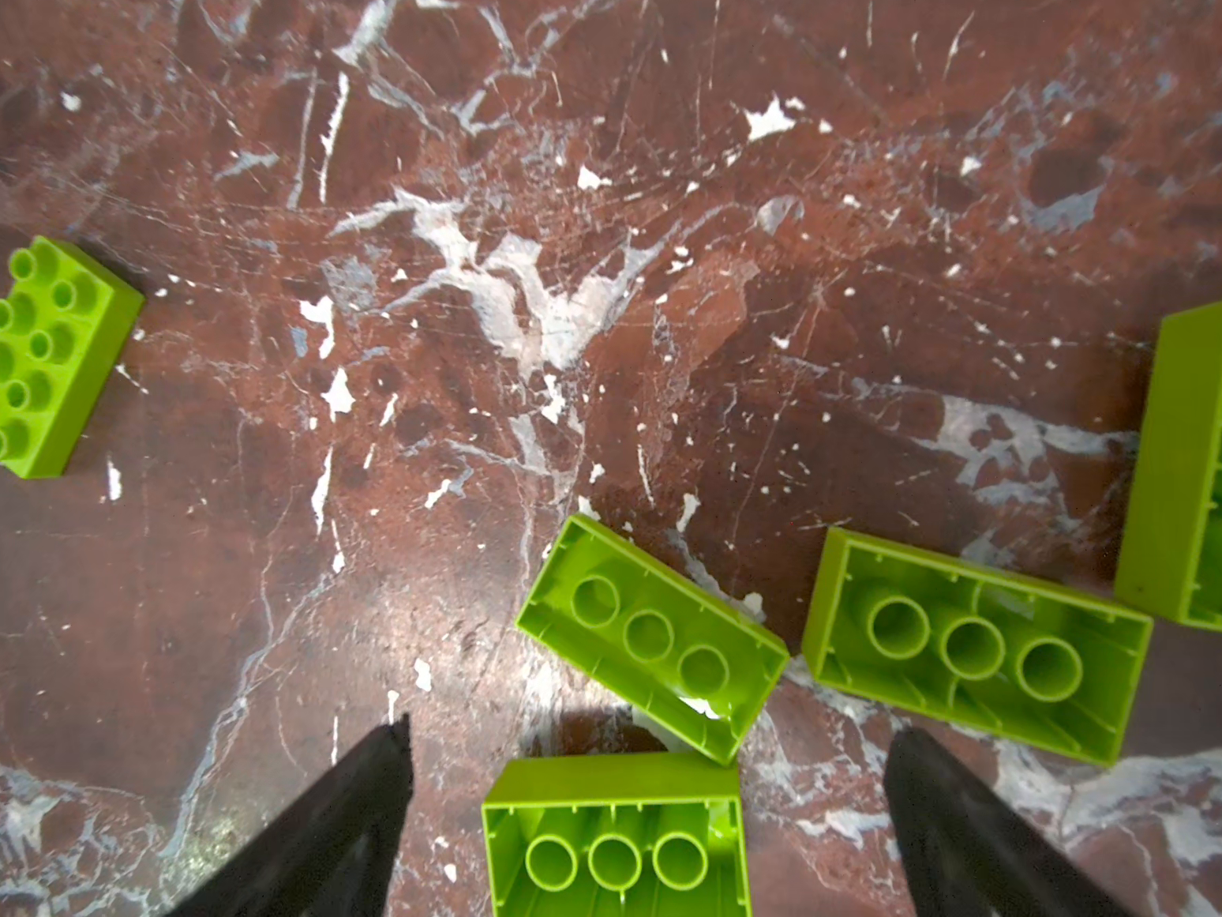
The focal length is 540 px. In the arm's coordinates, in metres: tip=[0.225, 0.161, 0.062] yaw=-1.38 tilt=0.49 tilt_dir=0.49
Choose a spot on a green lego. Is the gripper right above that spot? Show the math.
Green lego: at (616, 612)
Spot straight below the gripper: (660, 656)
Gap right in the picture ≈ -0.011 m
Gap up in the picture ≈ 0.009 m
Picture right, in the arm's axes = (cos(yaw), sin(yaw)) = (cos(-1.38), sin(-1.38)) = (0.190, -0.982)
Picture up, in the arm's axes = (-sin(yaw), cos(yaw)) = (0.982, 0.190)
Move = gap right × picture right + gap up × picture up = -0.011 × (0.190, -0.982) + 0.009 × (0.982, 0.190) = (0.007, 0.013) m
Target = tip + move = (0.225, 0.161) + (0.007, 0.013) = (0.232, 0.174) m
Distance to move = √(0.007² + 0.013²) = 0.015 m
Lined up (within 0.02 m)? 0.015 < 0.02, so yes
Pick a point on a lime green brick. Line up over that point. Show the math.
Lime green brick: at (616, 836)
Spot straight below the gripper: (660, 656)
Gap right in the picture ≈ -0.010 m
Gap up in the picture ≈ -0.039 m
Picture right, in the arm's axes = (cos(yaw), sin(yaw)) = (cos(-1.38), sin(-1.38)) = (0.190, -0.982)
Picture up, in the arm's axes = (-sin(yaw), cos(yaw)) = (0.982, 0.190)
Move = gap right × picture right + gap up × picture up = -0.010 × (0.190, -0.982) + (-0.039) × (0.982, 0.190) = (-0.040, 0.002) m
Target = tip + move = (0.225, 0.161) + (-0.040, 0.002) = (0.185, 0.163) m
Distance to move = √((-0.040)² + 0.002²) = 0.040 m
Already lined up (within 0.02 m)? 0.040 ≥ 0.02, so no
